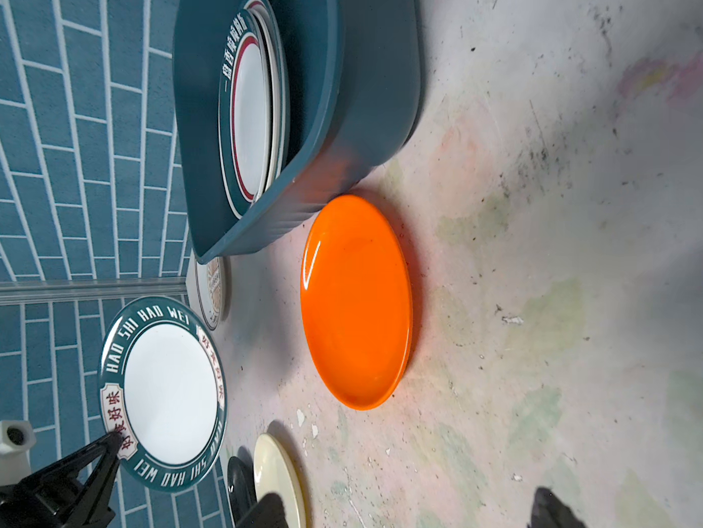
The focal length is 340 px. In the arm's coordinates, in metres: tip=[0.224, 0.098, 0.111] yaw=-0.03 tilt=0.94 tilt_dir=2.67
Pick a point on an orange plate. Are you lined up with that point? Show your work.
Orange plate: pixel (354, 290)
Going straight down, the gripper lands at: (571, 411)
Error right in the image ≈ -0.168 m
Error up in the image ≈ 0.046 m
Image right, in the arm's axes = (cos(yaw), sin(yaw)) = (cos(-0.03), sin(-0.03)) = (1.000, -0.030)
Image up, in the arm's axes = (-sin(yaw), cos(yaw)) = (0.030, 1.000)
Move = error right × image right + error up × image up = -0.168 × (1.000, -0.030) + 0.046 × (0.030, 1.000) = (-0.167, 0.051) m
Target = tip + move = (0.224, 0.098) + (-0.167, 0.051) = (0.057, 0.149) m
Length of the move = √((-0.167)² + 0.051²) = 0.175 m
Lined up (within 0.02 m)? 0.175 ≥ 0.02, so no
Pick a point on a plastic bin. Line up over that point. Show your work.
Plastic bin: pixel (351, 43)
Going straight down, the gripper lands at: (571, 411)
Error right in the image ≈ -0.076 m
Error up in the image ≈ 0.158 m
Image right, in the arm's axes = (cos(yaw), sin(yaw)) = (cos(-0.03), sin(-0.03)) = (1.000, -0.030)
Image up, in the arm's axes = (-sin(yaw), cos(yaw)) = (0.030, 1.000)
Move = error right × image right + error up × image up = -0.076 × (1.000, -0.030) + 0.158 × (0.030, 1.000) = (-0.071, 0.160) m
Target = tip + move = (0.224, 0.098) + (-0.071, 0.160) = (0.153, 0.258) m
Length of the move = √((-0.071)² + 0.160²) = 0.175 m
Lined up before moving (within 0.02 m)? 0.175 ≥ 0.02, so no
